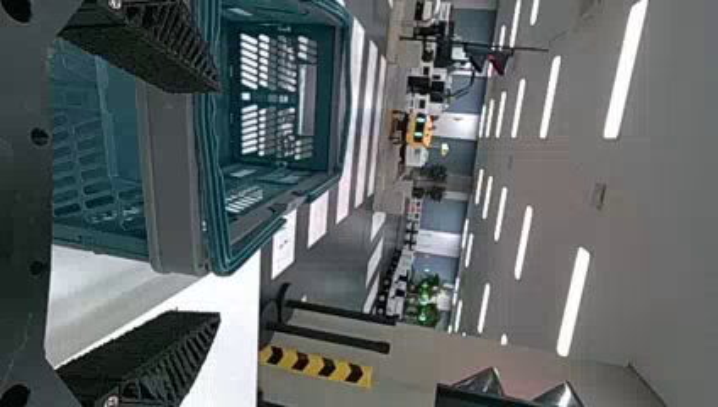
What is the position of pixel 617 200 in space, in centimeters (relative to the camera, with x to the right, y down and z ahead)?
(236.7, -0.8, 334.1)

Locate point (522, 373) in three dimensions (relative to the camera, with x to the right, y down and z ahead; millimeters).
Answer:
(1155, 1219, 2581)

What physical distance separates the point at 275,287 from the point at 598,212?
320.7cm

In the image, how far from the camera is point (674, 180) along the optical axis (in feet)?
8.47

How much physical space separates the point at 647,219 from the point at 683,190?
41.6cm

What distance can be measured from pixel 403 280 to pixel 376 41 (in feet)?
22.90

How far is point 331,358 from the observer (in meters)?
2.50

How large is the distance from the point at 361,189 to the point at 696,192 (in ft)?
12.17

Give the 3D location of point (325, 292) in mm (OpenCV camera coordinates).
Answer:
(-379, 1035, 4195)

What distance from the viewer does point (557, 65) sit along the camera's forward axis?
5635 mm

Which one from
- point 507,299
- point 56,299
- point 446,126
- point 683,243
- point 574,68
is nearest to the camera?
point 56,299

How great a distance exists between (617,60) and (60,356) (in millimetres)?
4760

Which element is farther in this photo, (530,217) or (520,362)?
(530,217)

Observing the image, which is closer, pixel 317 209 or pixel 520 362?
pixel 520 362

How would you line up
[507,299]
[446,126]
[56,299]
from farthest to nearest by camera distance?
[446,126] → [507,299] → [56,299]

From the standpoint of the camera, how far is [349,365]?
245.9 cm

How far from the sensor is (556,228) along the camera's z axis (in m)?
4.80

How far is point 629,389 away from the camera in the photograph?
2.51 meters

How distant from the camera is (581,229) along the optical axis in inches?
157.99

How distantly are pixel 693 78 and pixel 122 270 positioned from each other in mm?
3507

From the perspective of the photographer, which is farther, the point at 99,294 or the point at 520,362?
the point at 520,362

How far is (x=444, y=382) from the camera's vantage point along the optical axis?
7.932ft

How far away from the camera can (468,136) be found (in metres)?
12.20
